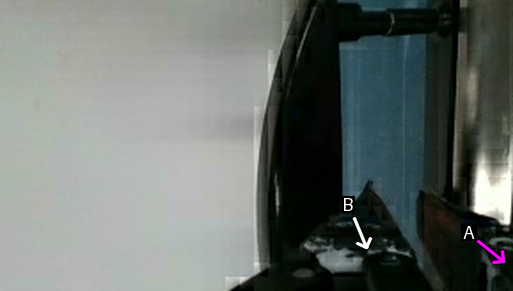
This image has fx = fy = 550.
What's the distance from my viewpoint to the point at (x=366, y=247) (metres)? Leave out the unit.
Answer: 0.124
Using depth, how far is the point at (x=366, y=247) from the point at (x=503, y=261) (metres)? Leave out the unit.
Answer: 0.030
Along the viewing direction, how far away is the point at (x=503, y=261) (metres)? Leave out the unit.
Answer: 0.120
